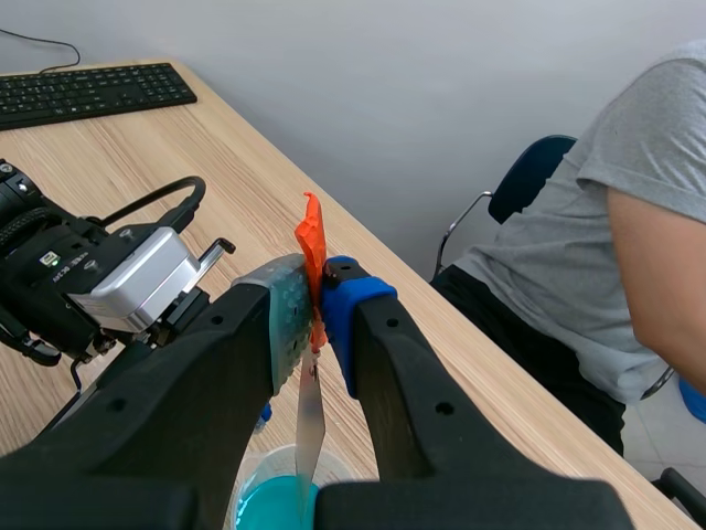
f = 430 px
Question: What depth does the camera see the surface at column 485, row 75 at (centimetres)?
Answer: 83.5 centimetres.

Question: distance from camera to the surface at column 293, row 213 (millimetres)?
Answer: 619 millimetres.

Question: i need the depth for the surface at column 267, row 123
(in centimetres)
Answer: 91.4 centimetres.

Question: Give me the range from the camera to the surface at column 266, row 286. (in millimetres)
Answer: 102 millimetres.

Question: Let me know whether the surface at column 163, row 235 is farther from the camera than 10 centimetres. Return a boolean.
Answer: True

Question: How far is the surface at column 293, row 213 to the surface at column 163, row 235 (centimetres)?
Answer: 43.5 centimetres.

